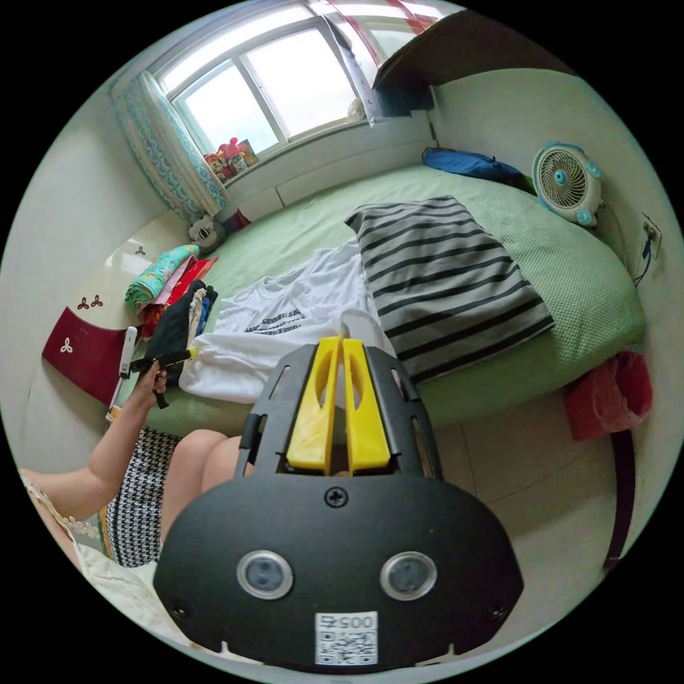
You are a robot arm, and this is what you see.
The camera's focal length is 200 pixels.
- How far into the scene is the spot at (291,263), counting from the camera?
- 58.7 cm.
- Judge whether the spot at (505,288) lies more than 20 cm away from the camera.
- Yes.
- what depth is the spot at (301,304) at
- 44.0 cm.
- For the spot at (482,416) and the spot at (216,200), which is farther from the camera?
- The spot at (216,200).
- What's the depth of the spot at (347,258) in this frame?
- 46.7 cm.
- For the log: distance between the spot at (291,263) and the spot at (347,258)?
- 21.5 cm.
